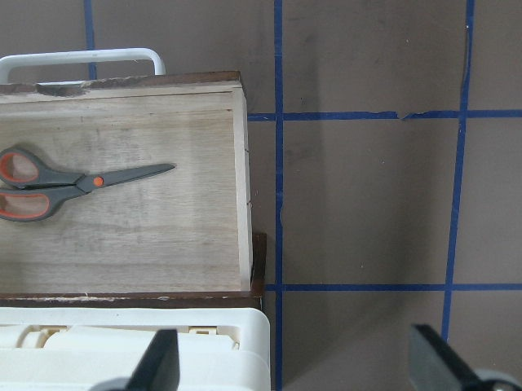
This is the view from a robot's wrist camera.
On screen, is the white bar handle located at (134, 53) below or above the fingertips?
above

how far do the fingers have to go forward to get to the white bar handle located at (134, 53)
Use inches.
around 8.5 in

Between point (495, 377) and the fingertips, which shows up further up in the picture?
the fingertips

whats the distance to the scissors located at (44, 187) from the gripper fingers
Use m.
around 0.345 m

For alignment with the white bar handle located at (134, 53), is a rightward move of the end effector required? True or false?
false

